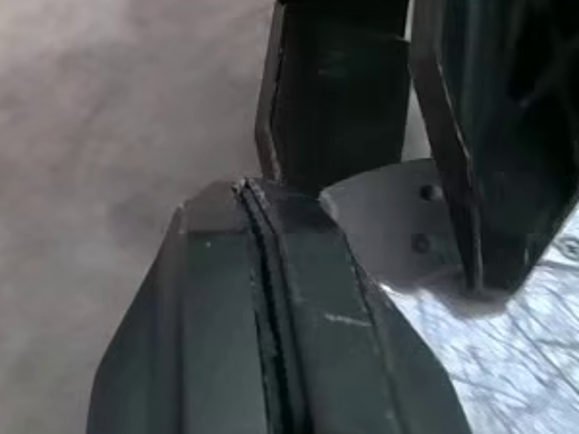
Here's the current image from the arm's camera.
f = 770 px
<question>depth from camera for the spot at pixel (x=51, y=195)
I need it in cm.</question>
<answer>Close to 15.9 centimeters.</answer>
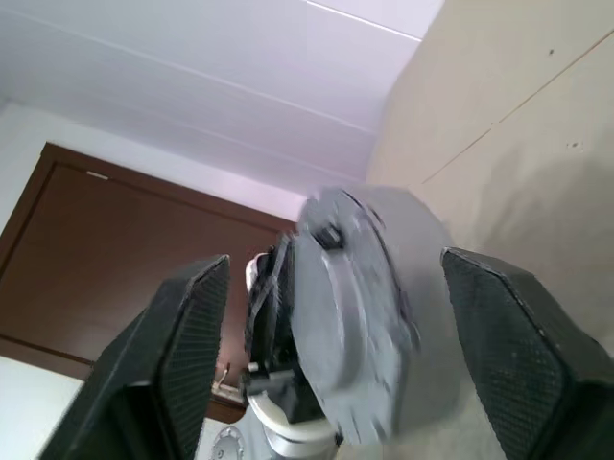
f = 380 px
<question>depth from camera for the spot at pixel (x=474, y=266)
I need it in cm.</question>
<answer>Close to 8.6 centimeters.</answer>
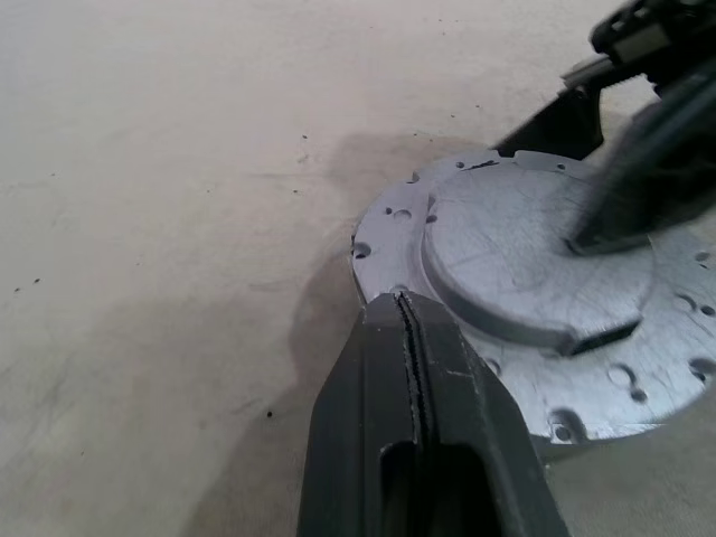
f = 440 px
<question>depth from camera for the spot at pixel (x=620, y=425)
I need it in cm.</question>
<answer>Close to 8.9 centimeters.</answer>
